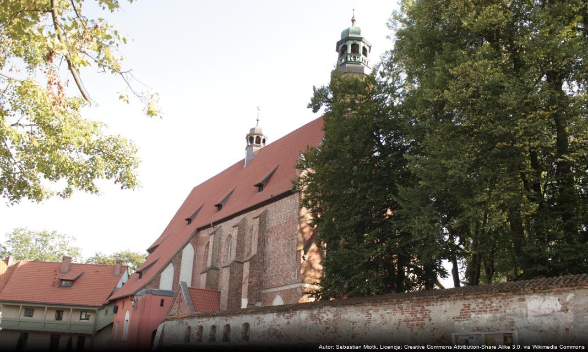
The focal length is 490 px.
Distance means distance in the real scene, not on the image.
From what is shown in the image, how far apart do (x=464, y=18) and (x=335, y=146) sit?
19.7 feet

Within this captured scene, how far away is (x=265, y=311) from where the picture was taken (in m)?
15.2

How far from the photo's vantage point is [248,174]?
31219 millimetres

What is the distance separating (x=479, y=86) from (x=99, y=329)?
1266 inches

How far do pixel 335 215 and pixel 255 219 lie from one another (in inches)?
324

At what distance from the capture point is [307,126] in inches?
1144

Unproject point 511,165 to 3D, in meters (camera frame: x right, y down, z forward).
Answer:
(5.78, -0.27, 12.88)

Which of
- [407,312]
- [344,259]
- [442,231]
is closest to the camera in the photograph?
[407,312]

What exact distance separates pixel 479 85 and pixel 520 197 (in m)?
3.20

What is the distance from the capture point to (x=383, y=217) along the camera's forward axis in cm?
1723

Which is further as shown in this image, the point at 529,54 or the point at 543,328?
the point at 529,54

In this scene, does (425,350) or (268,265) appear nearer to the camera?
(425,350)

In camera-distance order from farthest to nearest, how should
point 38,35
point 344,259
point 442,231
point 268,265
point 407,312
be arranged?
point 268,265
point 344,259
point 442,231
point 407,312
point 38,35

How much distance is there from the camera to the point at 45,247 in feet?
191

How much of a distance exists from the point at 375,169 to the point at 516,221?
210 inches

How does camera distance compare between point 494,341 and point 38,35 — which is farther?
point 494,341

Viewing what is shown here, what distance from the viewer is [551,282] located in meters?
9.34

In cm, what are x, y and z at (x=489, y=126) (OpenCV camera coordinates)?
(508, -128, 1259)

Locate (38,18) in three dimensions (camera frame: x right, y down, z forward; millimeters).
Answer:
(-4173, -2565, 7918)

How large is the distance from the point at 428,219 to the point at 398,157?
4133 mm

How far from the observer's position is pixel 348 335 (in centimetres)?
1227

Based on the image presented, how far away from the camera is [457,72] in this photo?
13305 millimetres

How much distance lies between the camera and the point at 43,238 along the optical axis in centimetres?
5797
